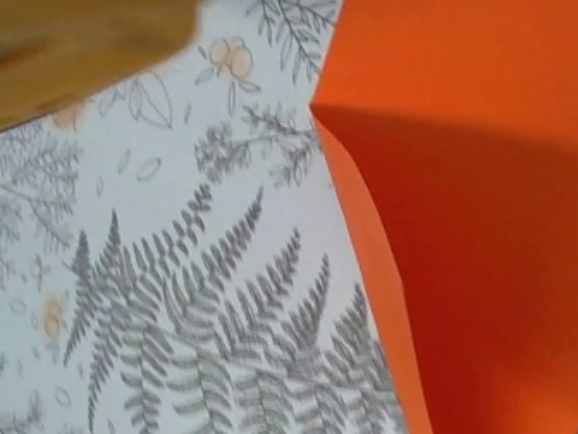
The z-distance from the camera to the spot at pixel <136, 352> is 9.1 in.
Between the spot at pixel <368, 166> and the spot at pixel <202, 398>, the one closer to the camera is the spot at pixel <368, 166>.
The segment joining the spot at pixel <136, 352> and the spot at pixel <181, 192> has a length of 2.2 in.
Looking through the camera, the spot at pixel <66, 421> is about 9.9 in away.
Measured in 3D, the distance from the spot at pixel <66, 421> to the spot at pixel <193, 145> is 4.5 in.
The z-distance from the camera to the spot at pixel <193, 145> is 8.7 in.
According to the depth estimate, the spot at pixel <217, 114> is 8.4 in from the camera.
